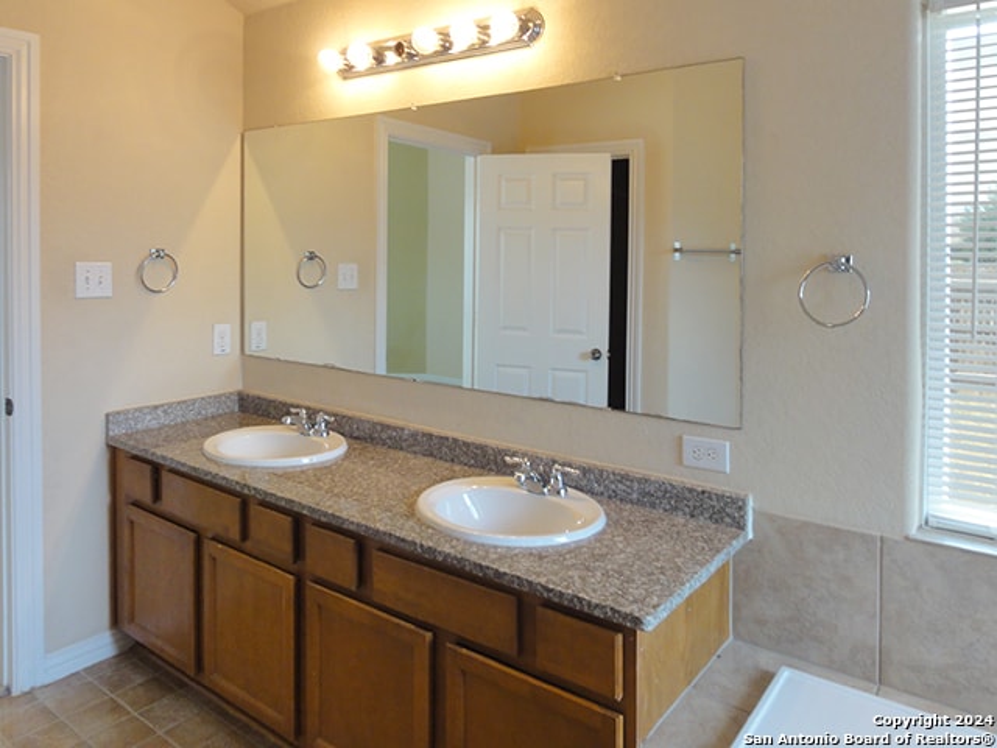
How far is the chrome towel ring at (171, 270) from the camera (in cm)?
261.5
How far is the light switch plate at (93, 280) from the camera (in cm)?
244.1
